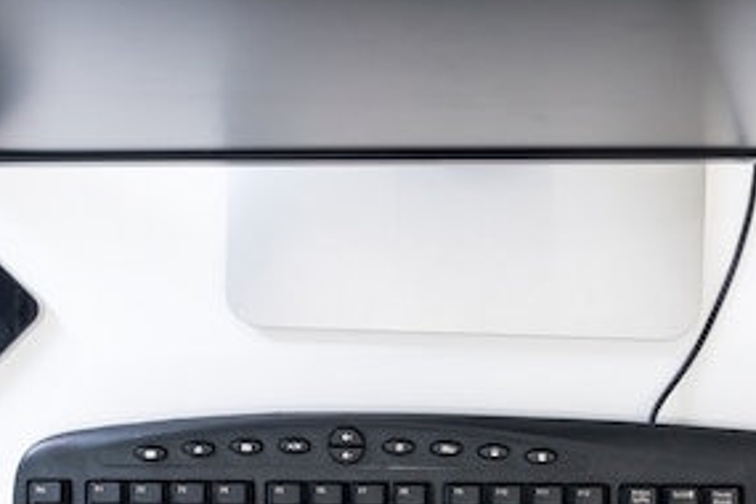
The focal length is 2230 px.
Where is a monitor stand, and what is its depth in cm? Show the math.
Position in the image: (470, 248)
Opposite edges: (232, 242), (698, 248)
Apparent span = √((698 − 232)² + (248 − 242)²) = 466 px
Actual span ≈ 22.4 cm
Depth = focal length × actual span / apparent span = 2230 × 22.4 / 466 = 107.2 cm
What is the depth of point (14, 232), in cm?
109.7
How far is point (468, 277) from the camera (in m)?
1.072
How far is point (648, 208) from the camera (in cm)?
106.2
